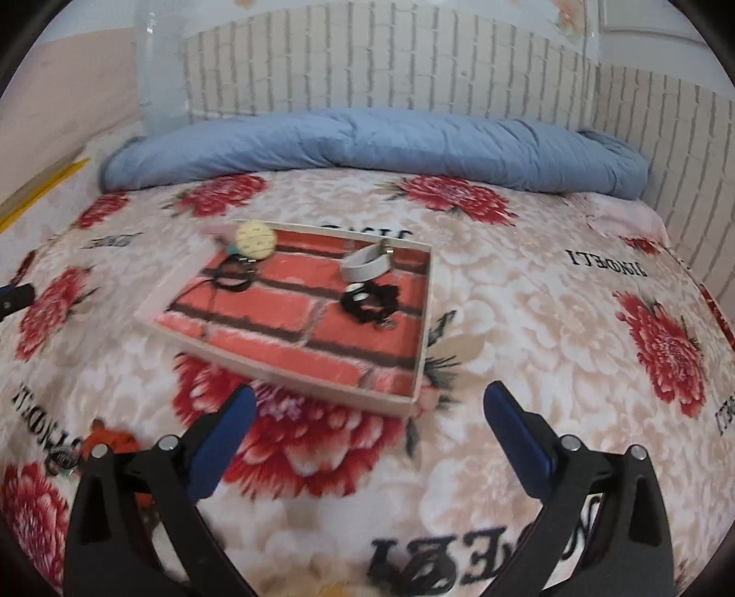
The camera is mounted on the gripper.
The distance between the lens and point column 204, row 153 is 25.6 inches.
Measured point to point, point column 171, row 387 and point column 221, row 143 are 28.7 inches apart.
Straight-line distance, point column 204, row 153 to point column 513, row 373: 35.7 inches.
